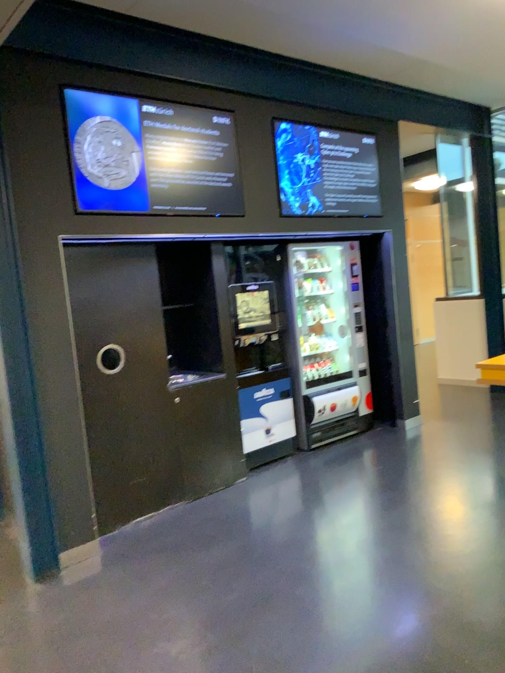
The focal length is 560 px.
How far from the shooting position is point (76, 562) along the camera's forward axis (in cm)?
314

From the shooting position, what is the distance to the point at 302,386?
16.2ft

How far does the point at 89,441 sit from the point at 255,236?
72.9 inches

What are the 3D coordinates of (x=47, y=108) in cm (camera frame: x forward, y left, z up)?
(313, 114, 124)

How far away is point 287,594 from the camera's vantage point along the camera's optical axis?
2658 millimetres

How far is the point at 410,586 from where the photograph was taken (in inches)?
103

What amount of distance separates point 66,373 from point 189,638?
60.9 inches

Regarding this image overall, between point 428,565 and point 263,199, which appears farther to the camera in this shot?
point 263,199

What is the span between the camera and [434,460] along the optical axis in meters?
4.34

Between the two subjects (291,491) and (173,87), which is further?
(291,491)

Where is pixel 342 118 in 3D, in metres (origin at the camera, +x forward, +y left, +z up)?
(4.68, -0.76, 1.77)

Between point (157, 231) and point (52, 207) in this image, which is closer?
point (52, 207)

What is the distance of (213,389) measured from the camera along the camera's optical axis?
4137 mm

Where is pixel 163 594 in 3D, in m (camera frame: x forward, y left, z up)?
(2.77, 0.44, -1.31)

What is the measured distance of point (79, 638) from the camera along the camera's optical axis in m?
2.47

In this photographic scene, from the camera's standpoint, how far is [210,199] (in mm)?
3883

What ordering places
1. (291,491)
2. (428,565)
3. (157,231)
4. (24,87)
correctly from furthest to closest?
1. (291,491)
2. (157,231)
3. (24,87)
4. (428,565)

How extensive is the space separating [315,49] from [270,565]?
11.7 ft

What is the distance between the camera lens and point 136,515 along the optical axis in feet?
12.2

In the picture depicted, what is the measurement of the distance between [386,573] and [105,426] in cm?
189

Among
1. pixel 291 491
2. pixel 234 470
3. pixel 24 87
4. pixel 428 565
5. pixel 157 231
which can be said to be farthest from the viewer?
pixel 234 470

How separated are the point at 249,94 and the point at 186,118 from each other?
64 centimetres

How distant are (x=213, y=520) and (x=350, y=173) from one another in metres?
3.05
